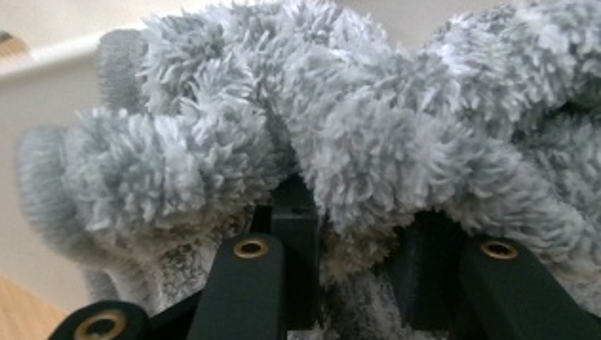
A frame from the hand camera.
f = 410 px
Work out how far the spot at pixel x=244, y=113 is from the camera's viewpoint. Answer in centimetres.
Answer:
Roughly 7.6 cm
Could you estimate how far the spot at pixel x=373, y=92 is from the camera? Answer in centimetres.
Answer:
Roughly 7.1 cm
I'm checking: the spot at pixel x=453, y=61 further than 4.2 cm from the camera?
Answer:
Yes
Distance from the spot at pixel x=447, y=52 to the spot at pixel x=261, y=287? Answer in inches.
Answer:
Roughly 2.1 in
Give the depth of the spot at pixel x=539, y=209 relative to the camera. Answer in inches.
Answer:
Roughly 2.9 in
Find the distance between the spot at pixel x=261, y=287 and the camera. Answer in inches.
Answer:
Roughly 2.4 in
